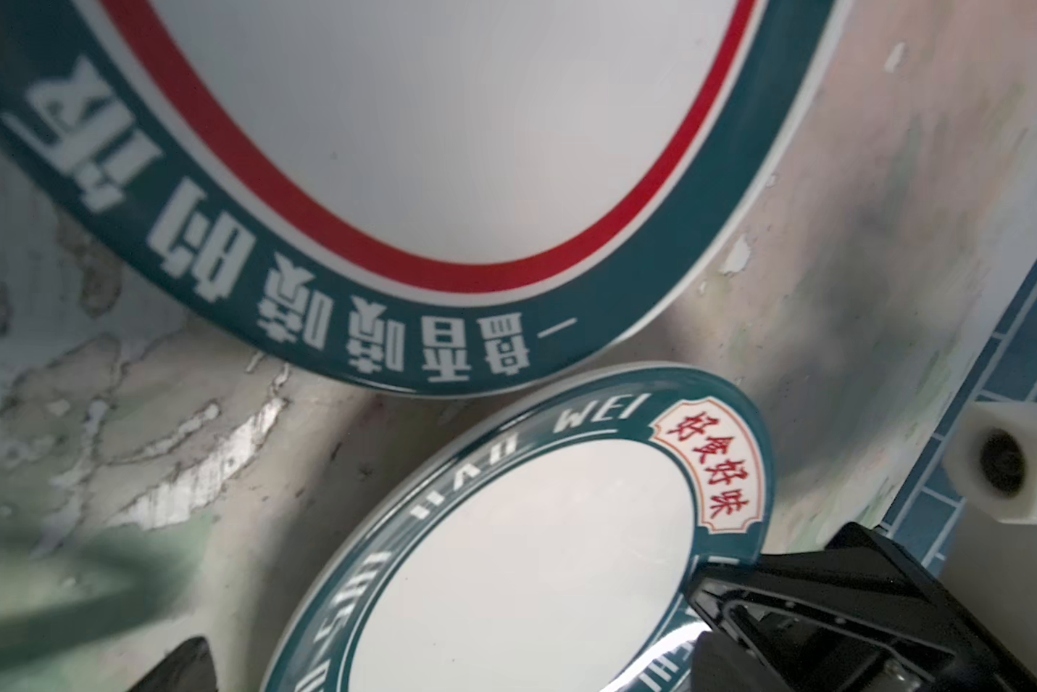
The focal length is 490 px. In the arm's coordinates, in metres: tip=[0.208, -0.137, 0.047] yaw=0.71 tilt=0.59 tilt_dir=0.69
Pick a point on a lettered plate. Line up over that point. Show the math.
Lettered plate: pixel (495, 628)
Spot straight below the gripper: (384, 564)
Offset right in the image ≈ 0.038 m
Offset up in the image ≈ -0.051 m
Image right, in the arm's axes = (cos(yaw), sin(yaw)) = (cos(0.71), sin(0.71)) = (0.758, 0.652)
Image up, in the arm's axes = (-sin(yaw), cos(yaw)) = (-0.652, 0.758)
Move = offset right · image right + offset up · image up = 0.038 · (0.758, 0.652) + (-0.051) · (-0.652, 0.758) = (0.062, -0.014) m
Goal = tip + move = (0.208, -0.137) + (0.062, -0.014) = (0.270, -0.151) m
Distance to move = √(0.062² + (-0.014)²) = 0.064 m
Lined up before moving (within 0.02 m)? 0.064 ≥ 0.02, so no
